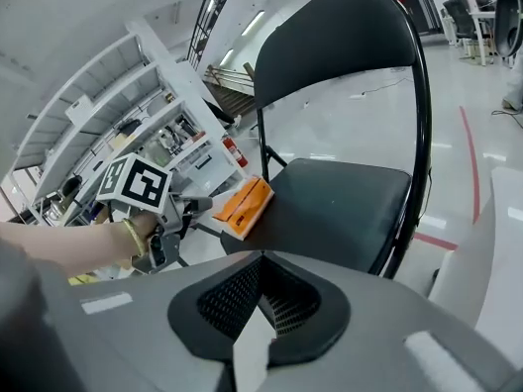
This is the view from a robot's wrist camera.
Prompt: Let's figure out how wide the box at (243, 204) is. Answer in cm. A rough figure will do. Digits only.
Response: 9

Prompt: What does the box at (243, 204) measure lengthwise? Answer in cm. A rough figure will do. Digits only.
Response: 15

